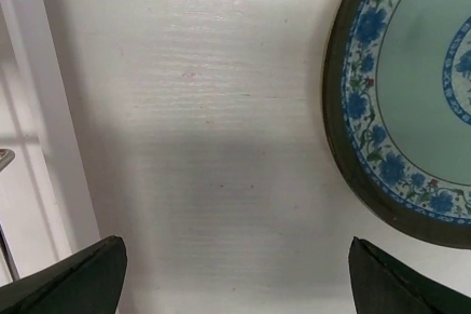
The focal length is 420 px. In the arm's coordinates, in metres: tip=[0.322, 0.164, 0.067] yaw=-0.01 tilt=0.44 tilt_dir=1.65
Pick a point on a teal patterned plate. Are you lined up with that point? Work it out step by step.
Teal patterned plate: at (461, 74)
Spot straight below the gripper: (246, 184)
Offset right in the picture ≈ 0.085 m
Offset up in the picture ≈ 0.054 m
Picture right, in the arm's axes = (cos(yaw), sin(yaw)) = (cos(-0.01), sin(-0.01)) = (1.000, -0.010)
Picture up, in the arm's axes = (-sin(yaw), cos(yaw)) = (0.010, 1.000)
Move = offset right × picture right + offset up × picture up = 0.085 × (1.000, -0.010) + 0.054 × (0.010, 1.000) = (0.086, 0.053) m
New position = tip + move = (0.322, 0.164) + (0.086, 0.053) = (0.408, 0.217) m
Distance to move = √(0.086² + 0.053²) = 0.101 m
Lined up (within 0.02 m)? 0.101 ≥ 0.02, so no
